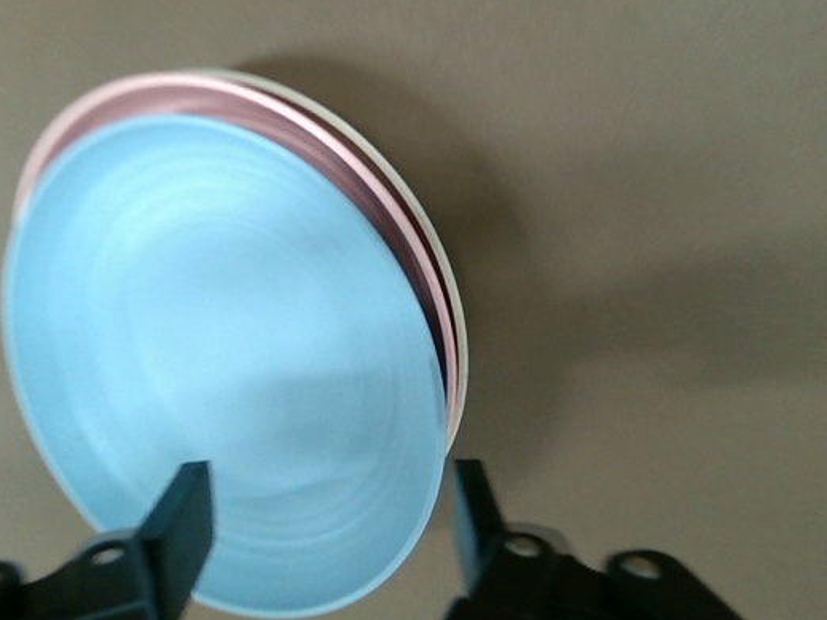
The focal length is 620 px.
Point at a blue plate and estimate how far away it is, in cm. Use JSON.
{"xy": [206, 306], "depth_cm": 25.0}
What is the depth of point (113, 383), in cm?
26.2
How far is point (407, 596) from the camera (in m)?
0.280
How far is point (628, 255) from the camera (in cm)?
20.8
